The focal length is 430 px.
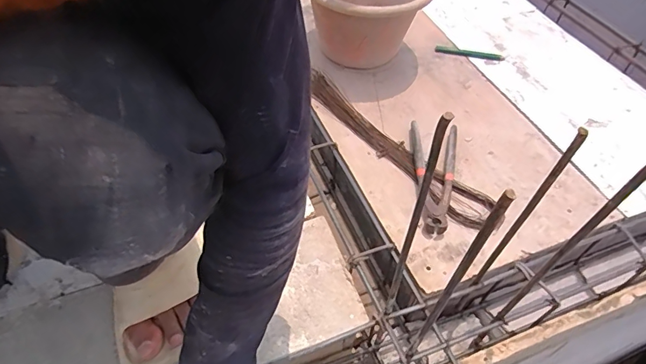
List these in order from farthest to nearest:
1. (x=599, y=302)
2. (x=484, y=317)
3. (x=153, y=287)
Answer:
(x=484, y=317), (x=599, y=302), (x=153, y=287)

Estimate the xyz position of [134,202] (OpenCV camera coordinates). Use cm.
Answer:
(-8.8, 0.9, 20.2)

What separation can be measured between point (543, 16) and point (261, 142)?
3.259 feet

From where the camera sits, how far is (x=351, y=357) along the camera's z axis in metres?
0.615

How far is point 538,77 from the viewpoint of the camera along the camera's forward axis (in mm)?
857

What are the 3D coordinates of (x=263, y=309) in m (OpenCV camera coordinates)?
(-0.055, 0.118, 0.401)

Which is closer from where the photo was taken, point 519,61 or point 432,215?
point 432,215

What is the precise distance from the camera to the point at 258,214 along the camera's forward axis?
12.83 inches

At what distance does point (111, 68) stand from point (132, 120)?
0.081 feet

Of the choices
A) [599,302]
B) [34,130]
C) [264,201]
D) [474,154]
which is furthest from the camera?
[474,154]

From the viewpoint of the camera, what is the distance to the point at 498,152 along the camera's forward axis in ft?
2.397

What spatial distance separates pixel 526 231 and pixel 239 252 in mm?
458

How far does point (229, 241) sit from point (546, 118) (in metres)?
0.668

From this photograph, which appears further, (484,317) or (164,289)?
(484,317)

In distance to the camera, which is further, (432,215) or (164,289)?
(432,215)

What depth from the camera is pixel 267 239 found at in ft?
1.116

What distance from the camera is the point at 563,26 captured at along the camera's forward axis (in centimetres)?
98.0

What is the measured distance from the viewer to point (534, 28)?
99.0 cm

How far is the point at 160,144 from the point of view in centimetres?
20.6

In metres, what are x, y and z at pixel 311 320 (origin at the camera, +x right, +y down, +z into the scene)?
(-0.015, 0.175, 0.549)

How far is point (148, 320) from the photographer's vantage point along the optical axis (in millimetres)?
514

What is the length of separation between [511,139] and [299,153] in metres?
0.553

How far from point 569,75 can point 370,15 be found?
43.3 centimetres
